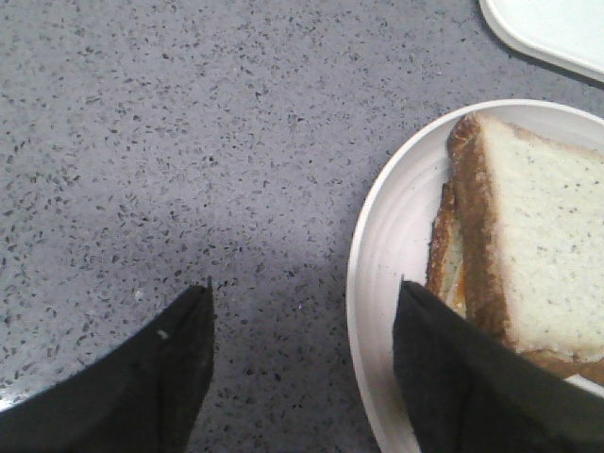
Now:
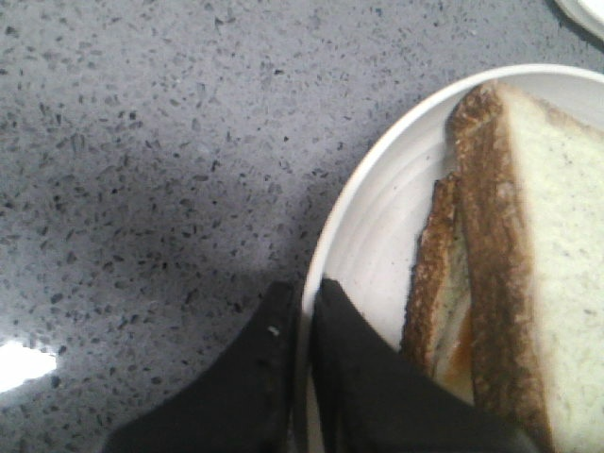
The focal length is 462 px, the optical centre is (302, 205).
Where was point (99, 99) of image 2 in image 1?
[190, 151]
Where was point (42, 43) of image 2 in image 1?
[155, 123]
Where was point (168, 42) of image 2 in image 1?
[228, 111]
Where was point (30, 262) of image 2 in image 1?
[161, 252]
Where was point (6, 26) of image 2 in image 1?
[133, 116]
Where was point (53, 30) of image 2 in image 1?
[160, 114]
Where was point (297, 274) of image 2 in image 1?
[329, 249]
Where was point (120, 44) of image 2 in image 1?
[199, 117]
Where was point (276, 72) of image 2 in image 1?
[299, 119]
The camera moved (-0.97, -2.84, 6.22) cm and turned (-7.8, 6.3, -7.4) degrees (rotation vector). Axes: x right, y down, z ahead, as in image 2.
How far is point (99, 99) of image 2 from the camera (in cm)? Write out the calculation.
In image 1: (190, 151)
Lens distortion: small
Without the rotation = (190, 151) rotated by (7.8, -6.3, 7.4) degrees = (143, 65)
Parallax in x = 143 − 99 = 44 px
Pixels from centre = 143 − 302 = -159 px
Depth = (focal length × move right − pixels from centre × move ahead) ÷ parallax = (462 × (-0.97) − (-159) × 6.22) ÷ 44 = (-448.14 − (-988.98)) ÷ 44 = 540.84 ÷ 44 = 12.3 cm
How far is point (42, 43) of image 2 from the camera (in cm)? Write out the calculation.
In image 1: (155, 123)
Lens distortion: small
Without the rotation = (155, 123) rotated by (7.8, -6.3, 7.4) degrees = (107, 28)
Parallax in x = 107 − 42 = 65 px
Pixels from centre = 107 − 302 = -195 px
Depth = (focal length × move right − pixels from centre × move ahead) ÷ parallax = (462 × (-0.97) − (-195) × 6.22) ÷ 65 = (-448.14 − (-1212.9)) ÷ 65 = 764.76 ÷ 65 = 11.8 cm
